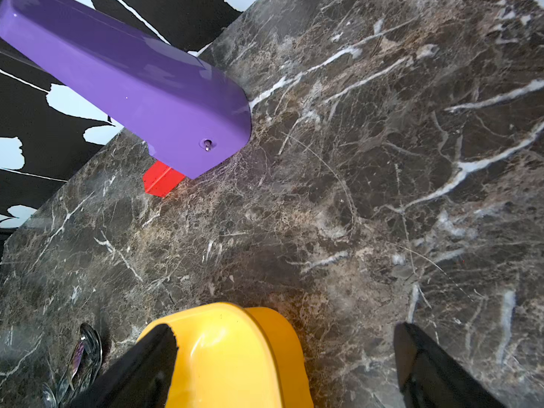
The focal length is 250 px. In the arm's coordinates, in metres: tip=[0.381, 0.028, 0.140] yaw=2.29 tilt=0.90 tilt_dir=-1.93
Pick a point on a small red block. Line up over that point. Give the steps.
Small red block: pixel (162, 178)
Spot straight below the gripper: (366, 303)
Offset right in the image ≈ -0.245 m
Offset up in the image ≈ 0.133 m
Image right, in the arm's axes = (cos(yaw), sin(yaw)) = (cos(2.29), sin(2.29)) = (-0.659, 0.752)
Image up, in the arm's axes = (-sin(yaw), cos(yaw)) = (-0.752, -0.659)
Move = offset right × image right + offset up × image up = -0.245 × (-0.659, 0.752) + 0.133 × (-0.752, -0.659) = (0.061, -0.272) m
New position = tip + move = (0.381, 0.028) + (0.061, -0.272) = (0.442, -0.244) m
Length of the move = √(0.061² + (-0.272)²) = 0.279 m
Lined up before the move (within 0.02 m)? 0.279 ≥ 0.02, so no
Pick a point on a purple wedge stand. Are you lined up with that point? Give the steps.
Purple wedge stand: pixel (157, 89)
Spot straight below the gripper: (366, 303)
Offset right in the image ≈ -0.139 m
Offset up in the image ≈ 0.164 m
Image right, in the arm's axes = (cos(yaw), sin(yaw)) = (cos(2.29), sin(2.29)) = (-0.659, 0.752)
Image up, in the arm's axes = (-sin(yaw), cos(yaw)) = (-0.752, -0.659)
Move = offset right × image right + offset up × image up = -0.139 × (-0.659, 0.752) + 0.164 × (-0.752, -0.659) = (-0.032, -0.213) m
New position = tip + move = (0.381, 0.028) + (-0.032, -0.213) = (0.349, -0.185) m
Length of the move = √((-0.032)² + (-0.213)²) = 0.215 m
Lined up (within 0.02 m)? 0.215 ≥ 0.02, so no
